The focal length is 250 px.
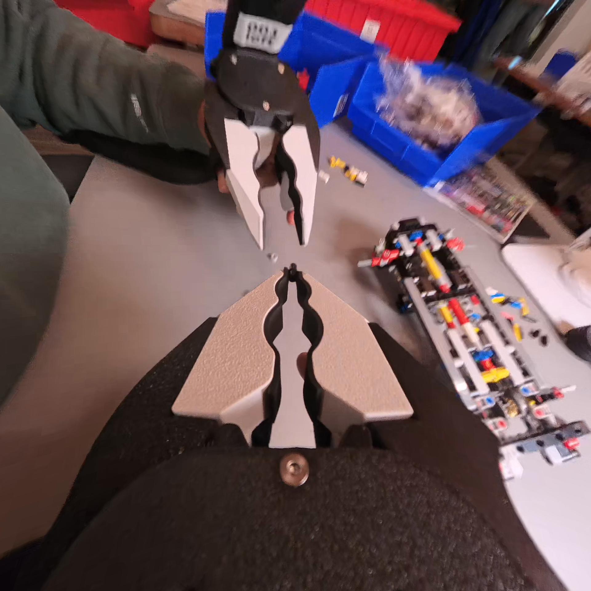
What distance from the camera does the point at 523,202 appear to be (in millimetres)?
476

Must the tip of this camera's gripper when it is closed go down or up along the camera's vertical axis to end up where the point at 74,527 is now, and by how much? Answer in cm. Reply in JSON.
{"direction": "down", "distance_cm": 5.6}

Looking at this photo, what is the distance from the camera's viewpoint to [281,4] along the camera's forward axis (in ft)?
0.529

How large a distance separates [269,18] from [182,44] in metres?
0.659

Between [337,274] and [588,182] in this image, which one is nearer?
[337,274]

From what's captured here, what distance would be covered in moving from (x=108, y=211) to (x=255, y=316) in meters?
0.268

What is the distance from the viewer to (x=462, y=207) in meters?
0.419

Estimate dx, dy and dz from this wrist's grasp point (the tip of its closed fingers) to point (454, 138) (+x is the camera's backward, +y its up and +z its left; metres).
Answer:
(-0.262, 0.249, -0.266)

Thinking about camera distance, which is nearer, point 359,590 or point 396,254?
point 359,590

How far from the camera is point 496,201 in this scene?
45.6cm

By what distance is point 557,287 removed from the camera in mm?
347

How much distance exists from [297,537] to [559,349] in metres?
0.395

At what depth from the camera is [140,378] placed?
7.38 inches

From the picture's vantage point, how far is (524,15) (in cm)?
226.9

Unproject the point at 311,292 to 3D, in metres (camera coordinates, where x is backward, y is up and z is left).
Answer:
(-0.112, 0.001, -0.007)

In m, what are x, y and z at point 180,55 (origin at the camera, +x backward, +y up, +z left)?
(-0.517, 0.500, 0.240)

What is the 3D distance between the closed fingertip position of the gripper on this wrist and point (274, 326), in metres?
0.058

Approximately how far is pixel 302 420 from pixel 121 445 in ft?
0.519

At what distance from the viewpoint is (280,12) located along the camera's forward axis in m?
0.169

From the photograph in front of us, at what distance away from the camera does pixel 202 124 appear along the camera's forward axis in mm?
256

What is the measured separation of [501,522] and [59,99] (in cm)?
44.5

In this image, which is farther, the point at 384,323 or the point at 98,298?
the point at 384,323

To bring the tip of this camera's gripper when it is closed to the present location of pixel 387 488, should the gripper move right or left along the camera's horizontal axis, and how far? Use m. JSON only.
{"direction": "right", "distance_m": 0.017}

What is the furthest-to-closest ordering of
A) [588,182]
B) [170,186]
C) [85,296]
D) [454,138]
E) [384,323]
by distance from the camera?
[588,182] → [454,138] → [170,186] → [384,323] → [85,296]

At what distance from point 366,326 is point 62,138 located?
0.443 metres

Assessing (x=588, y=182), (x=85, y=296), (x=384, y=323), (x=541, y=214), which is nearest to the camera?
(x=85, y=296)

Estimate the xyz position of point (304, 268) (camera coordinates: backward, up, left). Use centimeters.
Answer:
(-27.8, 3.0, -1.1)
